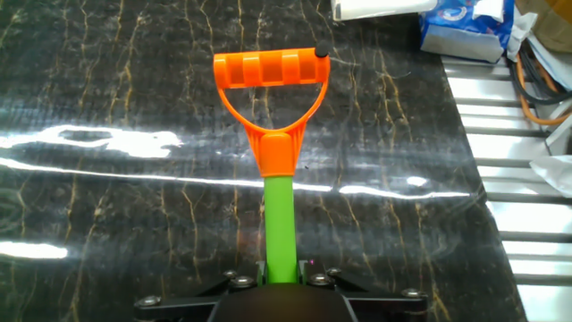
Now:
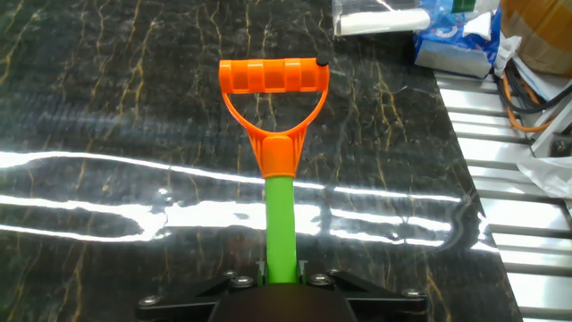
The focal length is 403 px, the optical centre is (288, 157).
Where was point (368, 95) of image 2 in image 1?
[371, 89]
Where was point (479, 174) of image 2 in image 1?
[489, 175]
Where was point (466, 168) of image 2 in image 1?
[476, 168]
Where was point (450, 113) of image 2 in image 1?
[459, 105]
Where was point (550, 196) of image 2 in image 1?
[564, 196]
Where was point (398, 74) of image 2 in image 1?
[402, 63]
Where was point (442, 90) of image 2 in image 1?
[451, 79]
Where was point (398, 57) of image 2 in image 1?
[402, 42]
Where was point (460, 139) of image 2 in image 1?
[470, 135]
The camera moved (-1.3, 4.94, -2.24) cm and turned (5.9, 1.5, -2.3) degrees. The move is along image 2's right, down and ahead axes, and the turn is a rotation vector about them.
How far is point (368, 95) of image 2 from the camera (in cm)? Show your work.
In image 1: (371, 89)
Lens distortion: small
With the camera's turn undone = (371, 89) rotated by (-5.9, -1.5, 2.3) degrees = (361, 134)
Parallax in y = 134 - 95 = 39 px
Pixels from centre = 134 - 157 = -23 px
Depth = (focal length · move down - pixels from centre · move ahead) / parallax = (403 · 4.94 - (-23) · (-2.24)) / 39 = (1990.82 - 51.52) / 39 = 1939.3 / 39 = 49.7 cm
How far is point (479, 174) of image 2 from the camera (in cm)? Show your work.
In image 1: (489, 175)
Lens distortion: small
With the camera's turn undone = (489, 175) rotated by (-5.9, -1.5, 2.3) degrees = (476, 224)
Parallax in y = 224 - 174 = 50 px
Pixels from centre = 224 - 157 = 67 px
Depth = (focal length · move down - pixels from centre · move ahead) / parallax = (403 · 4.94 - 67 · (-2.24)) / 50 = (1990.82 - (-150.08)) / 50 = 2140.9 / 50 = 42.8 cm
